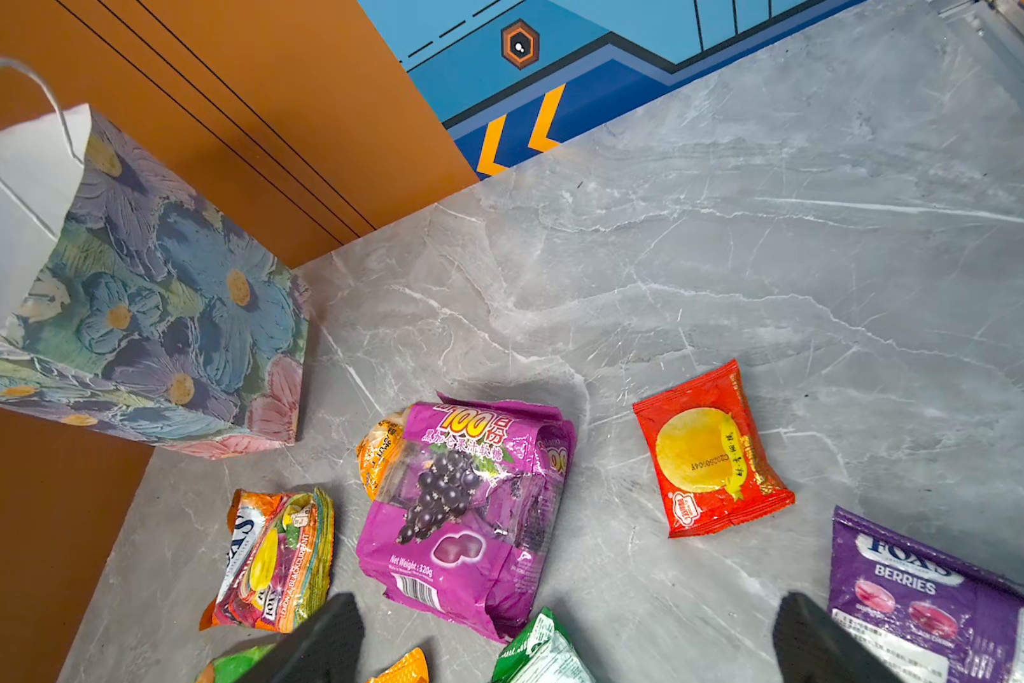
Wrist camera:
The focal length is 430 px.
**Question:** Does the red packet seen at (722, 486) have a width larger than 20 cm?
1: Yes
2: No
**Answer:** 2: No

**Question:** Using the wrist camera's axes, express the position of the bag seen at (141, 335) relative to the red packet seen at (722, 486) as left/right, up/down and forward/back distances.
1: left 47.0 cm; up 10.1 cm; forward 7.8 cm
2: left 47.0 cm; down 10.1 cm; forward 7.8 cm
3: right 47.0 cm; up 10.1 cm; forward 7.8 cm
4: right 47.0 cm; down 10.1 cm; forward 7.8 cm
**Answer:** 1: left 47.0 cm; up 10.1 cm; forward 7.8 cm

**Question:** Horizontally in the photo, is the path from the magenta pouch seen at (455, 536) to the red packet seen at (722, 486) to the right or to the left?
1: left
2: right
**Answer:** 2: right

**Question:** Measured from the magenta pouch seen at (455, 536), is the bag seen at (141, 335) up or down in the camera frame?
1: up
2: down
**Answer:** 1: up

